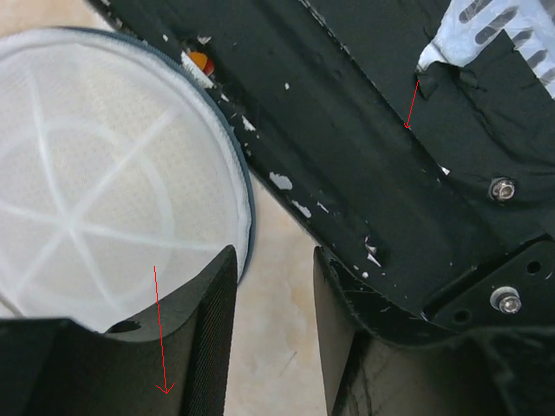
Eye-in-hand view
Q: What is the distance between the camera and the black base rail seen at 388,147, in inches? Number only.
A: 6.6
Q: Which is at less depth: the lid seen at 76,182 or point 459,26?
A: point 459,26
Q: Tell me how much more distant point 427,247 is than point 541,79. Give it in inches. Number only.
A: 1.1
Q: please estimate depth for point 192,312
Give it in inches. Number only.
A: 3.3
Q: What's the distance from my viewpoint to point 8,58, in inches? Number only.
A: 6.4
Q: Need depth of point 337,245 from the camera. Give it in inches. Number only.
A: 7.2
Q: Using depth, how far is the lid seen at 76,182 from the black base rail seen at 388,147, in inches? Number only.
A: 5.8
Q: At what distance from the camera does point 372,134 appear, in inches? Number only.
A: 6.5
